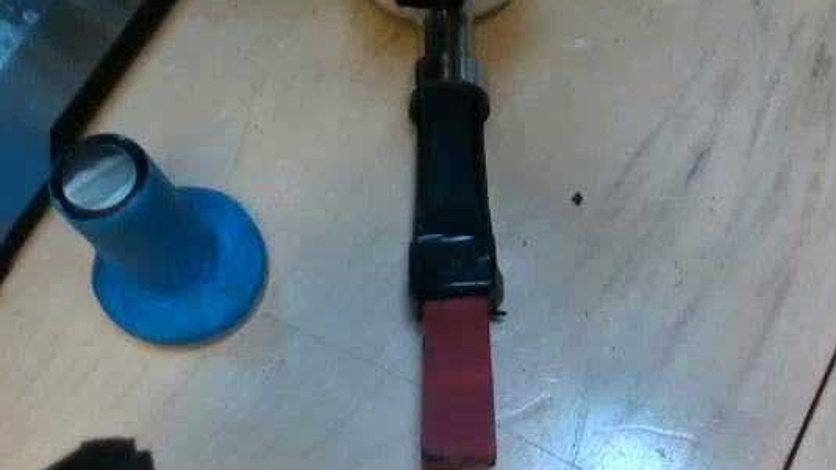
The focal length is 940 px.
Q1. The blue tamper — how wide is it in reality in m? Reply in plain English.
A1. The width of the blue tamper is 0.046 m.

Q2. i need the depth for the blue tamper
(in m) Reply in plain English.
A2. The camera sees the blue tamper at a depth of 0.255 m.

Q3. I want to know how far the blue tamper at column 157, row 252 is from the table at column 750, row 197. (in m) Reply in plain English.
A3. The distance of the blue tamper from the table is about 0.182 m.

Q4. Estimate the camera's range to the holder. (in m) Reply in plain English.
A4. From the look of it, the holder is 0.284 m from the camera.

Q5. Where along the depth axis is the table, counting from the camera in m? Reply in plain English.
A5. The table lies at roughly 0.309 m from the camera.

